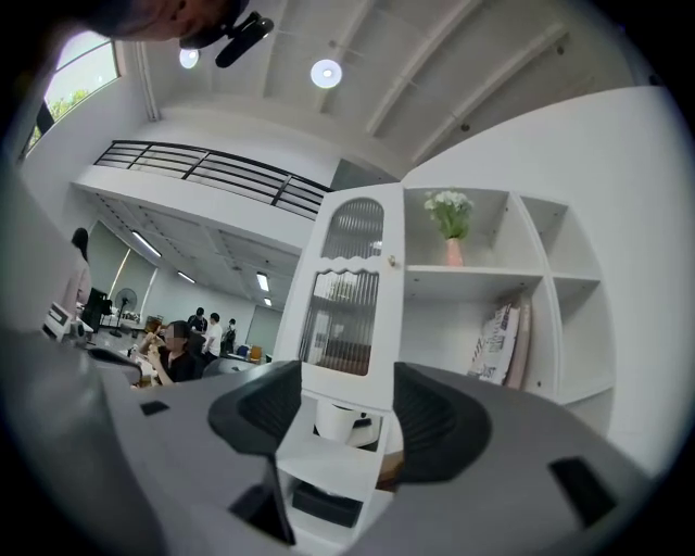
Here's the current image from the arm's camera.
Question: What's the depth to the point at (295, 209)?
[1] 3.8 m [2] 6.4 m [3] 2.2 m
Answer: 3

Question: For this image, determine the depth of the door located at (344, 292).
[1] 0.4 m [2] 0.7 m [3] 1.0 m
Answer: 1

Question: Ranking the flower pot located at (452, 222) and the small knob located at (392, 261) by distance from the camera, which comes out farther?
[1] the small knob [2] the flower pot
Answer: 2

Question: Camera distance of the point at (289, 165)?
[1] 2.5 m [2] 1.5 m
Answer: 1

Question: At what distance from the camera does the point at (260, 181) appear?
[1] 2.1 m [2] 3.2 m
Answer: 1

Question: What's the length of the vector from the small knob located at (392, 261) to the flower pot located at (452, 222)?
[1] 0.3 m [2] 0.1 m
Answer: 1

Question: Does the point at (244, 254) appear closer to the camera than the point at (379, 308) in this picture?
[1] No [2] Yes
Answer: 1

